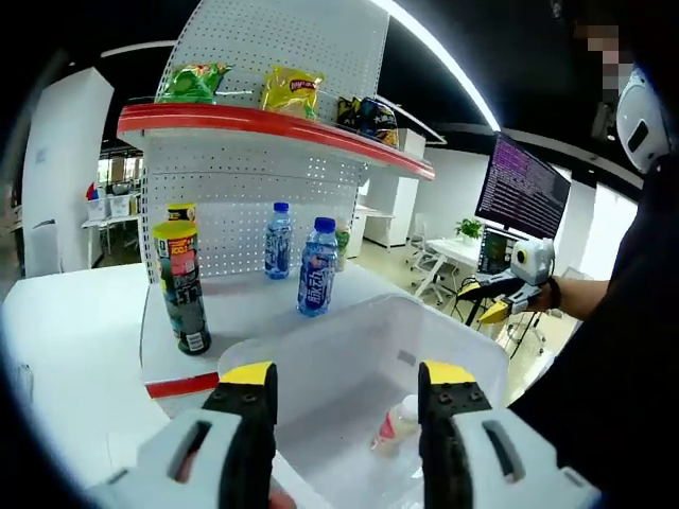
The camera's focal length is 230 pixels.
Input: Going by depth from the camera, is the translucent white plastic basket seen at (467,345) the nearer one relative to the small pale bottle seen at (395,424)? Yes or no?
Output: No
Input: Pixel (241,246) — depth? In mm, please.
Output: 594 mm
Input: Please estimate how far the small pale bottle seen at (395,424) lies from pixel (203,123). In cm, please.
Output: 50.7 cm
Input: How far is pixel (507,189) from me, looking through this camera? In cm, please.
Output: 68.7 cm
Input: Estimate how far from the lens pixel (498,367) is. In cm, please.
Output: 29.8 cm
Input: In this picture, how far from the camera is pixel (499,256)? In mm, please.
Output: 867 mm
